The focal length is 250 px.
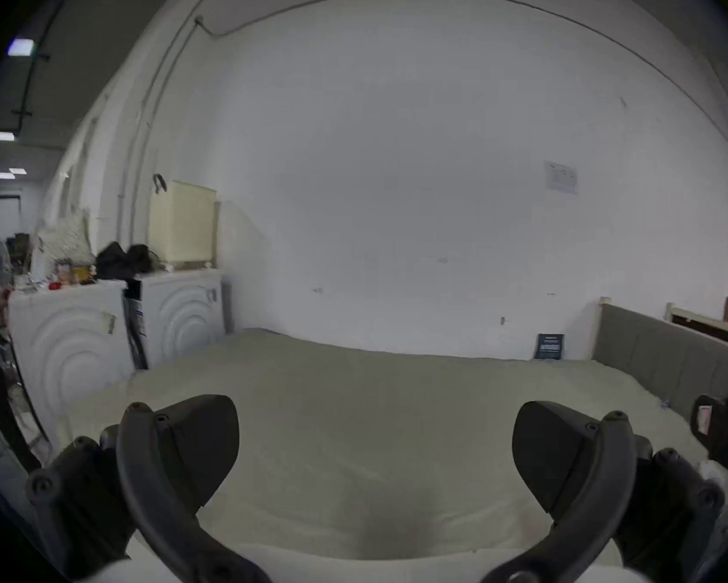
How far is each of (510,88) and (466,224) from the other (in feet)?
3.01

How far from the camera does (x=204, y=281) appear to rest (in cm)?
118.3

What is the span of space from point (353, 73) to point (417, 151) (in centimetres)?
70.2

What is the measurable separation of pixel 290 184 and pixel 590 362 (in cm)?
192.0

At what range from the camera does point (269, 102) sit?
1.26 m

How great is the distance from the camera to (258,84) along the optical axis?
1259 mm

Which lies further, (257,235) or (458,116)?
(257,235)

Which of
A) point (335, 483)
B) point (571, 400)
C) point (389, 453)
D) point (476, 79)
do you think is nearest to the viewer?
point (335, 483)

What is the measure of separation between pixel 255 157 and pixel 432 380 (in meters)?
1.59

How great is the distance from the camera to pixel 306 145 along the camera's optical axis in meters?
1.23

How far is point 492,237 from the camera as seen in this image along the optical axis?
1.08 m

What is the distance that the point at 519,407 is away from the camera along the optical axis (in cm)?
64.5

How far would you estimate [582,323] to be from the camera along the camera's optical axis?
39.20 inches

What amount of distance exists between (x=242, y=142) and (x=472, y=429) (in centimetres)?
193.2

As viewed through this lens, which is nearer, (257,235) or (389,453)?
(389,453)

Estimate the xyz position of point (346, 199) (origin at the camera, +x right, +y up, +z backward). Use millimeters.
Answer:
(-96, 478, -1220)

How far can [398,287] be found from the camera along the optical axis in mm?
1215

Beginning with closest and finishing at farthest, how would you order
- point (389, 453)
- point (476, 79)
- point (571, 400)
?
point (389, 453), point (571, 400), point (476, 79)

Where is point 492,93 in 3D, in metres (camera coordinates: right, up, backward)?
(0.699, 1.108, -0.946)

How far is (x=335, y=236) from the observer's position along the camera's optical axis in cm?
126.0

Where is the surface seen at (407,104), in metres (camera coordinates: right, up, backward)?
(0.221, 1.017, -1.073)

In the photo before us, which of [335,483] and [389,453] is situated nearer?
[335,483]

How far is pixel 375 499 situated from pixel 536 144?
1602mm
